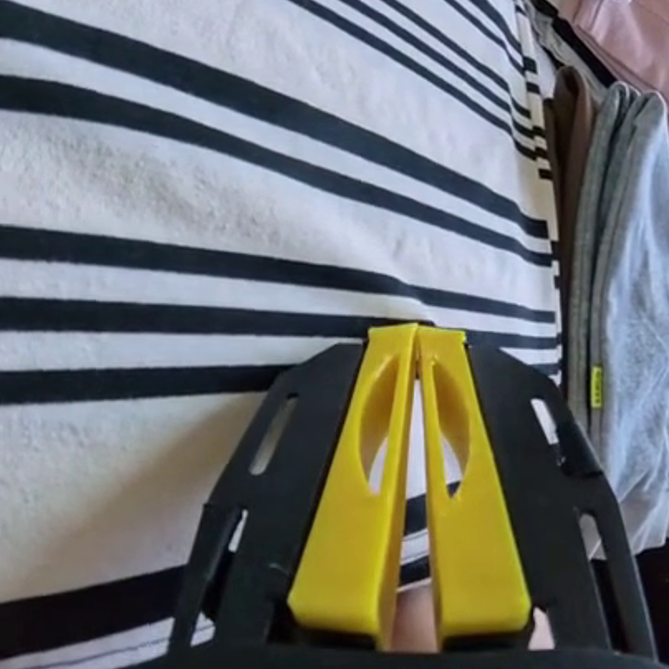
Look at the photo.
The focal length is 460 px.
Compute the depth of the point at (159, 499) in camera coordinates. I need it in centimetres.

roughly 13.3 cm

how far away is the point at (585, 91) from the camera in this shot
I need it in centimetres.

roughly 35.6 cm

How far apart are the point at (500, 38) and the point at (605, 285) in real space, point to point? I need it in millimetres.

roughly 221 mm

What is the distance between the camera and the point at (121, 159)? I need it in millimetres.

roughly 133 mm

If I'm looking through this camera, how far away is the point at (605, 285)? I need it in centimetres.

roughly 34.1 cm

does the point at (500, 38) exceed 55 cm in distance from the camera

no

